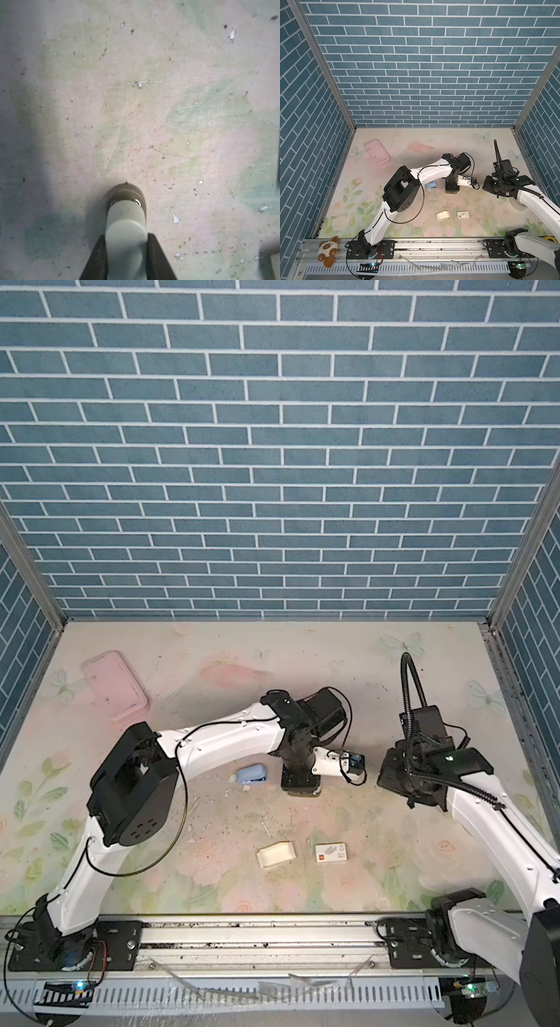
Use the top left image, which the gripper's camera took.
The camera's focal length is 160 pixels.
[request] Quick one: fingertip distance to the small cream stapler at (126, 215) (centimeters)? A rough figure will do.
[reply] My estimate: 2 centimeters.
